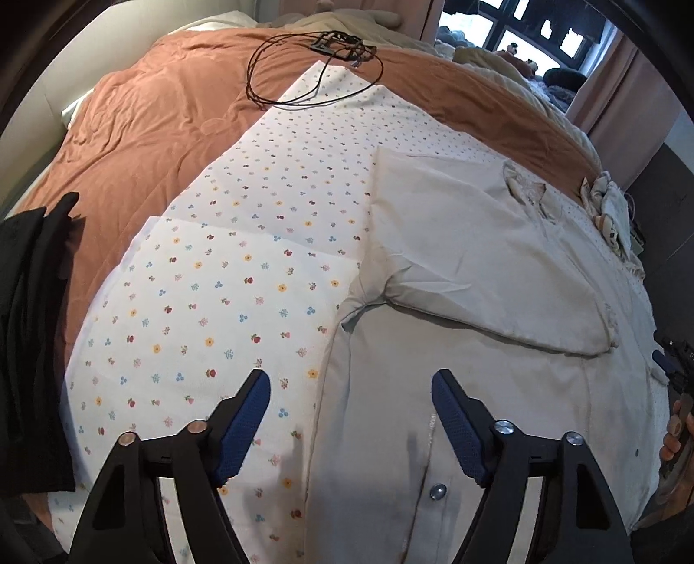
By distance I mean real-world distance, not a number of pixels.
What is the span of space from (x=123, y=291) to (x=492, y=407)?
1.197 feet

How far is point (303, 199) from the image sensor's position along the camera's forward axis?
0.30 metres

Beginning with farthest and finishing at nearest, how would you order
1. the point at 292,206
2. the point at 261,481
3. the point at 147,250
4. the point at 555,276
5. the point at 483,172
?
1. the point at 483,172
2. the point at 555,276
3. the point at 292,206
4. the point at 147,250
5. the point at 261,481

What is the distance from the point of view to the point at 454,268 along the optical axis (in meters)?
0.28

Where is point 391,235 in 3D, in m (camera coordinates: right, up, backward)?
(0.046, 0.071, -0.281)

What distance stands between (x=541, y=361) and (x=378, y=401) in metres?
0.21

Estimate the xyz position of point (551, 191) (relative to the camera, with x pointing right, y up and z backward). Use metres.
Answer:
(0.550, 0.300, -0.524)

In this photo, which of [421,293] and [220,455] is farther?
[421,293]

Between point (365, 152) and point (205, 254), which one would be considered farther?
point (365, 152)

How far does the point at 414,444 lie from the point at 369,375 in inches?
2.61

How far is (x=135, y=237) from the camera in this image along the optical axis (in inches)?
8.74

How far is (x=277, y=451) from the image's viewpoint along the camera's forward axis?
16.6 cm

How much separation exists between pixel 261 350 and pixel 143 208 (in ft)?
0.81

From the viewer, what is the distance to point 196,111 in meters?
0.35

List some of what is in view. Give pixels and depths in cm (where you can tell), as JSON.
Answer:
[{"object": "folded sleeve", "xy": [499, 300], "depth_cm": 27.4}, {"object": "orange quilt", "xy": [143, 143]}, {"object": "flower-print sheet", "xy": [226, 304], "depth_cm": 21.1}, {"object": "jacket", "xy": [477, 269], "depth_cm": 28.9}]

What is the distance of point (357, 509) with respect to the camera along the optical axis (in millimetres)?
148

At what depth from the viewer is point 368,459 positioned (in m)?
0.17

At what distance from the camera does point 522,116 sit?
50.1cm
